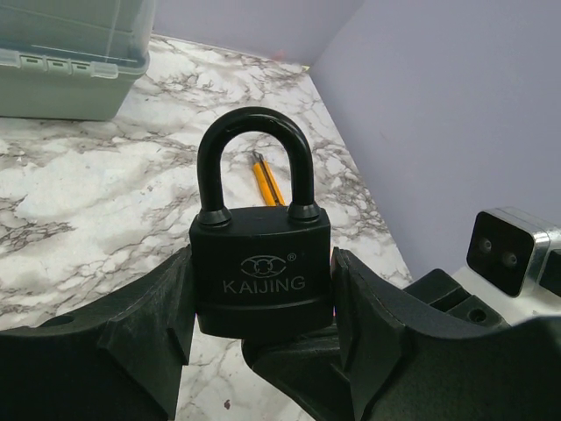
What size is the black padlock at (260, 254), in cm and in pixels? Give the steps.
Real size ≈ 8.5 cm
Edge pixels: (255, 107), (263, 339)
Size in the image = √((263 − 255)² + (339 − 107)²) = 232 px
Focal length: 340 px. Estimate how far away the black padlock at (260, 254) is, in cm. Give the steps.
Distance from the camera = focal length × real size ÷ size in the image = 340 × 8.5 ÷ 232 = 12.5 cm
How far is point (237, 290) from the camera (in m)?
0.13
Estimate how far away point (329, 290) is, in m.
0.14
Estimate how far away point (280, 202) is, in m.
0.55
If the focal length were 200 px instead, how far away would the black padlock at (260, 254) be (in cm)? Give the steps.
Distance from the camera = focal length × real size ÷ size in the image = 200 × 8.5 ÷ 232 = 7.3 cm
